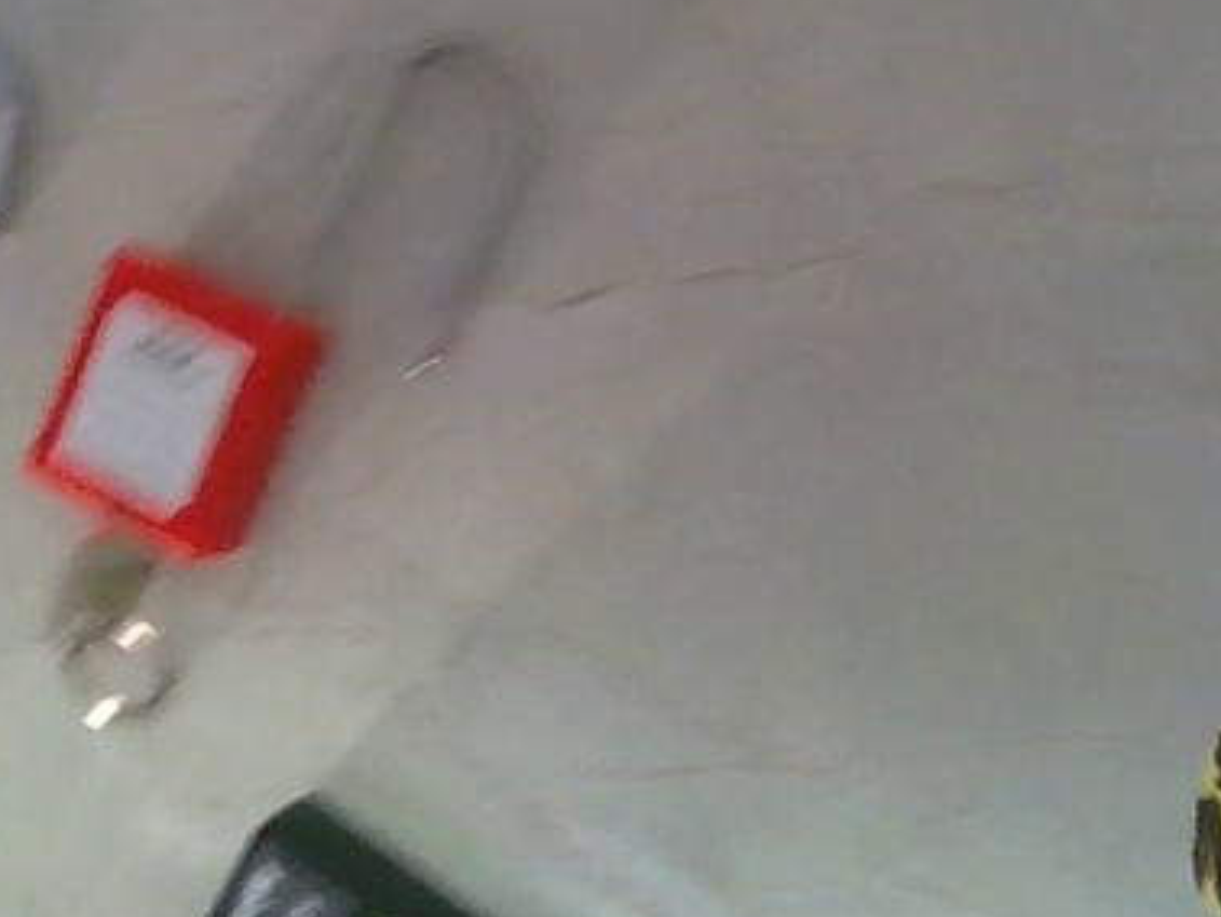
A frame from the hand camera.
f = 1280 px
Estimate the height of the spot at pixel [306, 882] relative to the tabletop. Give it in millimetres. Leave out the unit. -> 18
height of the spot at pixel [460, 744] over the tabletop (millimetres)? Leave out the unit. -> 0
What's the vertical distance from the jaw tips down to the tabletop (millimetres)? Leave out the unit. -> 128
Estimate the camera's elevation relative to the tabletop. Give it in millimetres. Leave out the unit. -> 219
